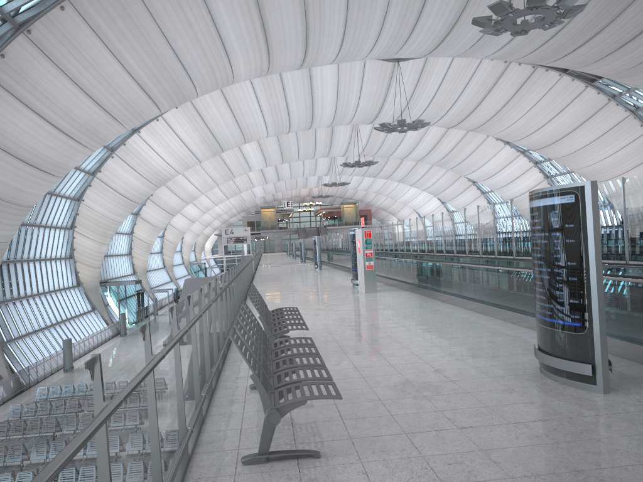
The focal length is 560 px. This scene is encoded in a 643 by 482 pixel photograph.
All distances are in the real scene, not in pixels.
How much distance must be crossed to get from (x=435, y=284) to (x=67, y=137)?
66.6 feet

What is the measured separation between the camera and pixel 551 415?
4420 mm

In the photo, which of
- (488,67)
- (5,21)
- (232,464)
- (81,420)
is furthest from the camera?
(488,67)

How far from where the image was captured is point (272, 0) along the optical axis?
2401cm

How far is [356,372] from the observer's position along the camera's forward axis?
20.5 feet

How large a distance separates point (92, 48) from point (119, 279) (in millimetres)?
36981

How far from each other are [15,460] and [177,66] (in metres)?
26.4

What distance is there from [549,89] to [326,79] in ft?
56.6

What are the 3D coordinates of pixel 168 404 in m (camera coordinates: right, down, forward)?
(-1.05, 1.13, 3.84)

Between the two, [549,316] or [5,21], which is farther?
[5,21]

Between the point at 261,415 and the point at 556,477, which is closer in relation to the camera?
the point at 556,477

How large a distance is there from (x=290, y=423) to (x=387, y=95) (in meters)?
41.6

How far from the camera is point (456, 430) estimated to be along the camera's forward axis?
4206 millimetres

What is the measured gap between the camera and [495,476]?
3.37 metres

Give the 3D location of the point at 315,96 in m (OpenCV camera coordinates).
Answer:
(-0.46, -11.02, 42.56)

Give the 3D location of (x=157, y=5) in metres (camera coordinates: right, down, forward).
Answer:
(-6.61, -9.50, 22.50)

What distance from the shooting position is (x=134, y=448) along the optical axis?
9.33ft

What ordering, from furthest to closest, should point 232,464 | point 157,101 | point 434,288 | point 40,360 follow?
point 40,360 > point 157,101 > point 434,288 > point 232,464

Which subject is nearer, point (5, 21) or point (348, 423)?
point (348, 423)

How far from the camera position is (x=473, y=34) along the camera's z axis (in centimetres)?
2918

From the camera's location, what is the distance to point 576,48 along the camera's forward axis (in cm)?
3038

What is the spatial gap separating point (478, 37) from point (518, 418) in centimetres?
2894

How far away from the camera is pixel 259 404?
5.20m
